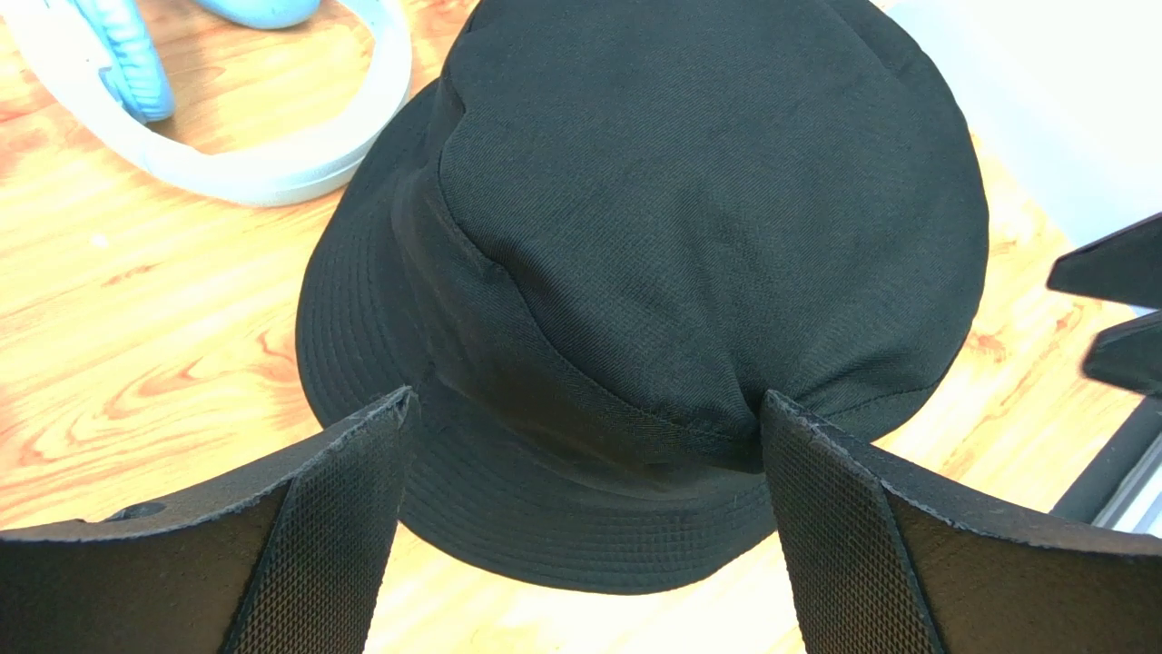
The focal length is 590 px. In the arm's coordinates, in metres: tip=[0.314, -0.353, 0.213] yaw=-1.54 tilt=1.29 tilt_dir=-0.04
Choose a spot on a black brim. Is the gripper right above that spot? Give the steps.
Black brim: pixel (558, 534)
Going straight down, the gripper lands at: (586, 407)
Error right in the picture ≈ 0.009 m, after correcting for the viewing angle (in raw pixels, the point is left of the landing spot)
Error up in the picture ≈ -0.024 m
Picture right, in the arm's axes = (cos(yaw), sin(yaw)) = (cos(-1.54), sin(-1.54)) = (0.031, -1.000)
Picture up, in the arm's axes = (-sin(yaw), cos(yaw)) = (1.000, 0.031)
Move = error right · picture right + error up · picture up = 0.009 · (0.031, -1.000) + (-0.024) · (1.000, 0.031) = (-0.024, -0.010) m
New position = tip + move = (0.314, -0.353) + (-0.024, -0.010) = (0.290, -0.363) m
Distance to move = √((-0.024)² + (-0.010)²) = 0.026 m
Lined up (within 0.02 m)? 0.026 ≥ 0.02, so no
